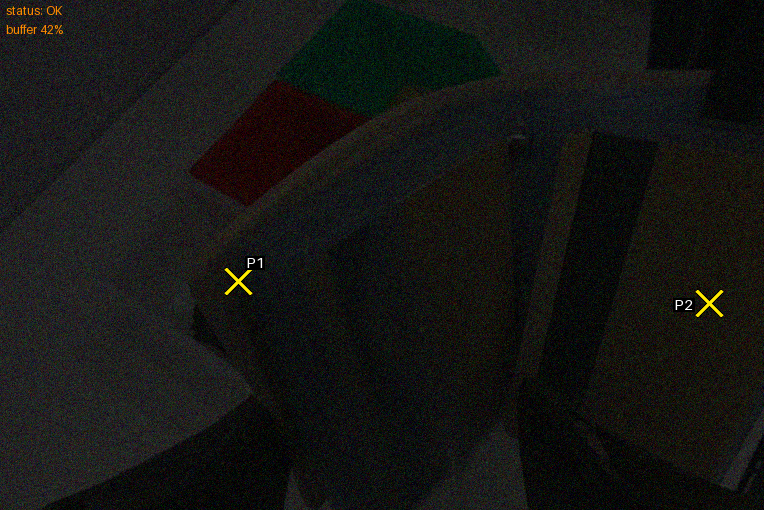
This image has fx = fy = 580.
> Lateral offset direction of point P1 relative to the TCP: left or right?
To line up with point P1, the gripper must shift left.
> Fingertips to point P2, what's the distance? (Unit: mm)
The Euclidean distance from the gripper fingertips to point P2 is 73 millimeters.
